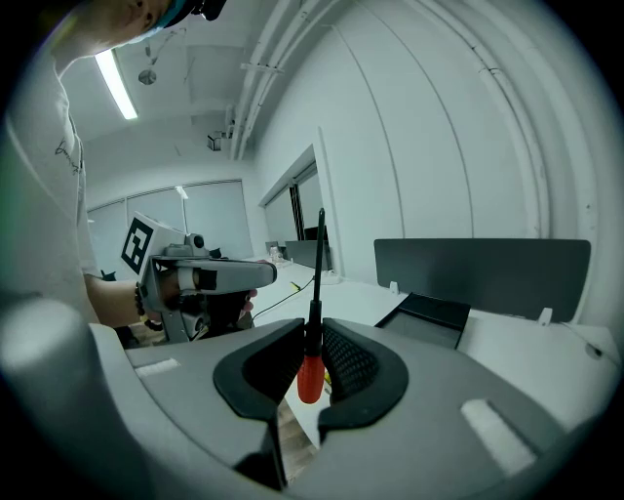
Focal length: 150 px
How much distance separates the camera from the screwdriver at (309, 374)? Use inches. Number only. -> 4.1
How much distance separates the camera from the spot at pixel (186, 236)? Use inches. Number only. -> 6.4
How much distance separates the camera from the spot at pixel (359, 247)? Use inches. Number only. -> 35.3
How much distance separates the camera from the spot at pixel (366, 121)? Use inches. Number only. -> 25.2
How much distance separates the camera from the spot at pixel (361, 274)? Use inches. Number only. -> 36.4
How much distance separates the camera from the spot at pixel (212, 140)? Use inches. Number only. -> 83.4
